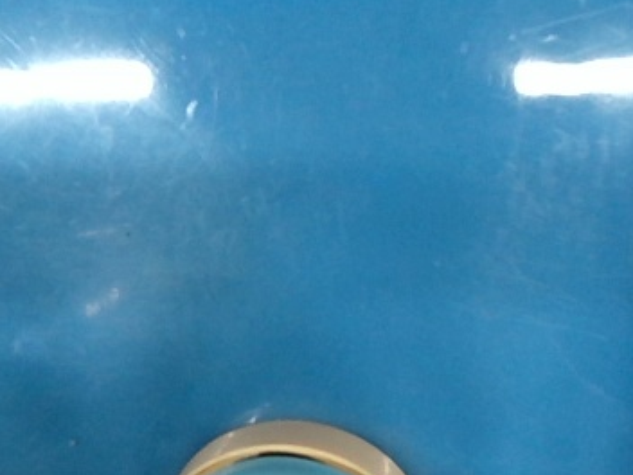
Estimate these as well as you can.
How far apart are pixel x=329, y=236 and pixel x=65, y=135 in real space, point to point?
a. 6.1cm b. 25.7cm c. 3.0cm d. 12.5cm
a

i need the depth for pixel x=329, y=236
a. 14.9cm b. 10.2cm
a

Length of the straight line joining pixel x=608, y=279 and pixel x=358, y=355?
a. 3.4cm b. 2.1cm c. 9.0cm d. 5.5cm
d

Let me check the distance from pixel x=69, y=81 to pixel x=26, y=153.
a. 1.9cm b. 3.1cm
a

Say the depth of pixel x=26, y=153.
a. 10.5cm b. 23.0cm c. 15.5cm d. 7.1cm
c

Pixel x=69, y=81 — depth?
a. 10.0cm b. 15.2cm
b

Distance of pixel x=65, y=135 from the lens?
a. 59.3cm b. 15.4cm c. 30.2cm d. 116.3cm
b

